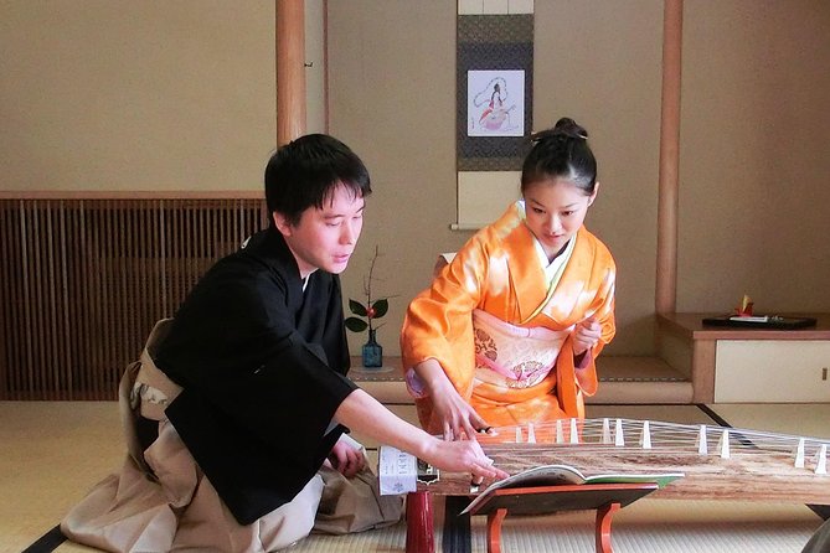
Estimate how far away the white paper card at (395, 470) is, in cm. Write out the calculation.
Edge pixels: (395, 447), (395, 495)
Physical size ≈ 10.8 cm
Apparent size = 495 - 447 = 48 px
Focal length ≈ 790 px
Distance from the camera = focal length × physical size / apparent size = 790 × 10.8 / 48 = 177.8 cm
